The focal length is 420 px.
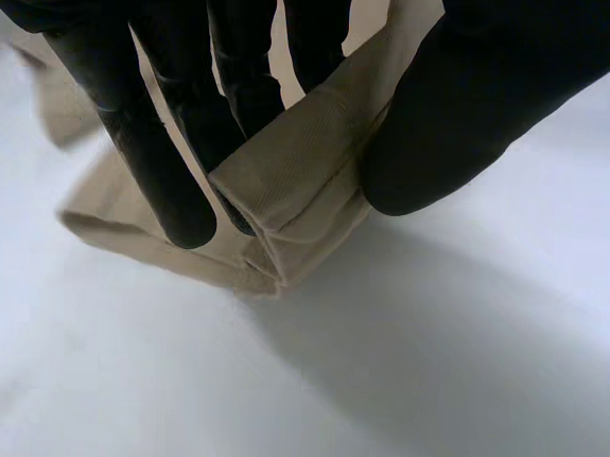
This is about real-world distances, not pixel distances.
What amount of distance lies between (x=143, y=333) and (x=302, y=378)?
97 millimetres

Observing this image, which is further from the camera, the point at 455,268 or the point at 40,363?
the point at 40,363

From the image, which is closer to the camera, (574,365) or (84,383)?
(574,365)

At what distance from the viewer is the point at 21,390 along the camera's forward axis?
0.23 metres

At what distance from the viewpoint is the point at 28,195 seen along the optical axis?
0.34 m

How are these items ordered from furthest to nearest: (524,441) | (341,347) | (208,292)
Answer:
1. (208,292)
2. (341,347)
3. (524,441)

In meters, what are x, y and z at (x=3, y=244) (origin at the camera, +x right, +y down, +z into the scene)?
(-0.231, 0.012, 0.314)

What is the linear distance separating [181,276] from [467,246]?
0.523 feet

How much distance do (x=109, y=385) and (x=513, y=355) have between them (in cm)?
20.4

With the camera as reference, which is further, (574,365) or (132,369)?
(132,369)

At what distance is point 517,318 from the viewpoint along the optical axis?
18.6cm

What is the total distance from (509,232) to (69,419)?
249mm

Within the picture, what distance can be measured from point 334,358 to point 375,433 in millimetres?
37

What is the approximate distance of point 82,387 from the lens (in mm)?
225

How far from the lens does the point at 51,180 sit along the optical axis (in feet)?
1.11

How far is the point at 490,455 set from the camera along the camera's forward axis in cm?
16.4

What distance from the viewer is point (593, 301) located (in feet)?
0.60

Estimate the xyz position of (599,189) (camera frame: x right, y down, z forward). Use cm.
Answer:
(14.5, -1.9, 20.5)

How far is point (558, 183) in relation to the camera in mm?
211

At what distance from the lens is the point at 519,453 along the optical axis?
162 millimetres

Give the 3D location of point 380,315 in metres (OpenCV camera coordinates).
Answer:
(0.037, 0.043, 0.202)

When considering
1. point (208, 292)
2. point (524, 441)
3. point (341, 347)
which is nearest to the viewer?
point (524, 441)

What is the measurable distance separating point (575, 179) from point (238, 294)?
0.18m
